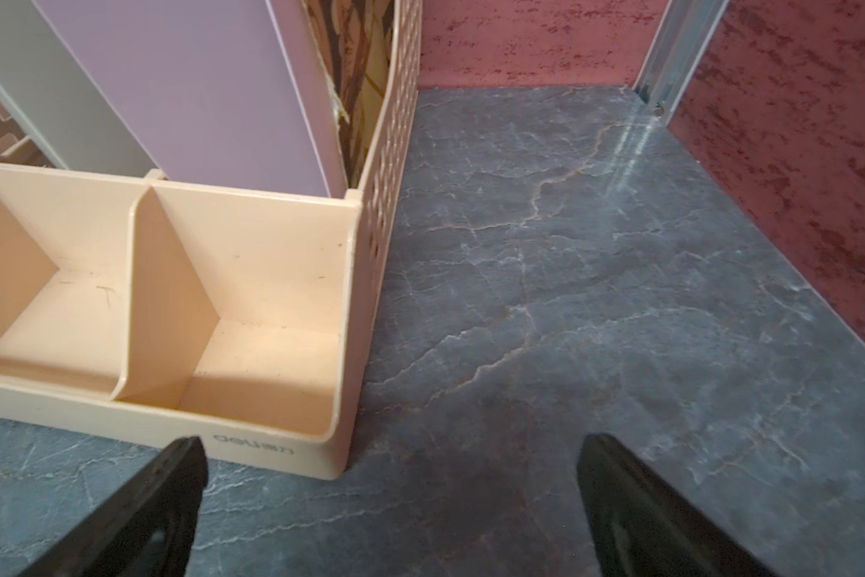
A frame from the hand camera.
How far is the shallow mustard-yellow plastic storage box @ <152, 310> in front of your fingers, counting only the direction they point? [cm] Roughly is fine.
Approx. 7 cm

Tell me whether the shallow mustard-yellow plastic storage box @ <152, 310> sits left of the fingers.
Yes

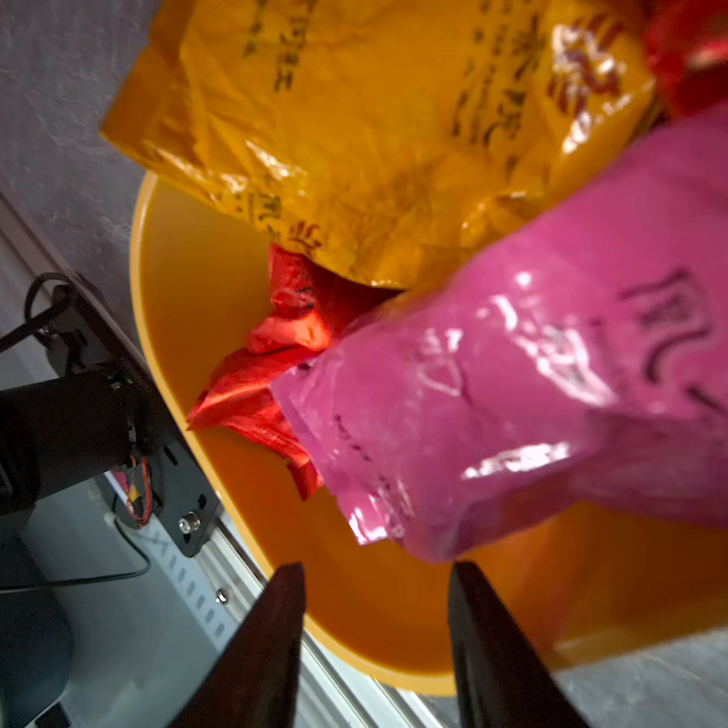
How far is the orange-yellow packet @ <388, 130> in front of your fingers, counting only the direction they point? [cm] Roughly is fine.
Approx. 2 cm

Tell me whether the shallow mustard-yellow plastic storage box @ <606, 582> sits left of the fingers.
No

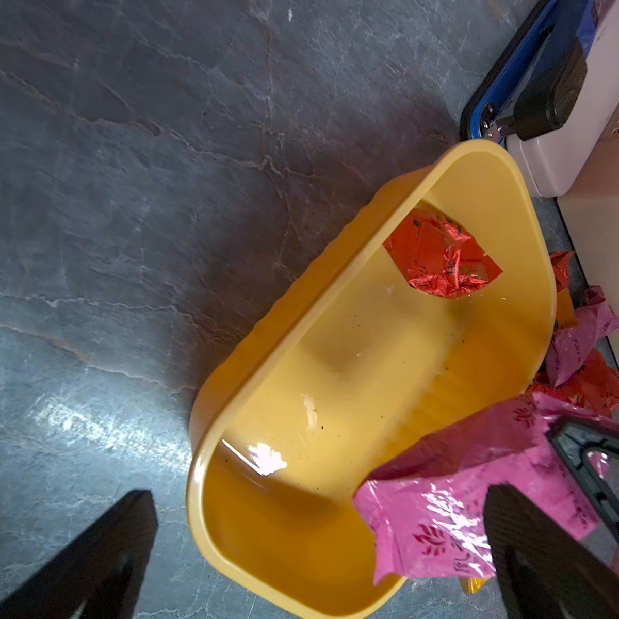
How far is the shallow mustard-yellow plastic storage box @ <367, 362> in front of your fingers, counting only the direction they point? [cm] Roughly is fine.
Approx. 14 cm

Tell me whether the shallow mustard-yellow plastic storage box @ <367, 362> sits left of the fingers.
No

